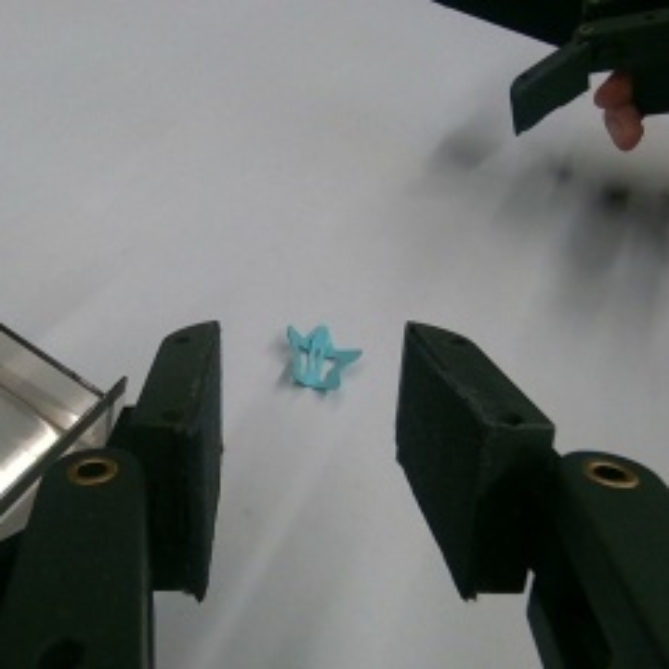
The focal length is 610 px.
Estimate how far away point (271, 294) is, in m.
0.21
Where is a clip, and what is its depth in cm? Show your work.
Location: (319, 358)
Opposite edges: (291, 358), (358, 358)
Apparent span = 358 - 291 = 67 px
True span ≈ 2.2 cm
Depth = focal length * true span / apparent span = 610 * 2.2 / 67 = 20.0 cm
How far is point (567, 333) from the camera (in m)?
0.23
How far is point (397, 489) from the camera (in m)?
0.17
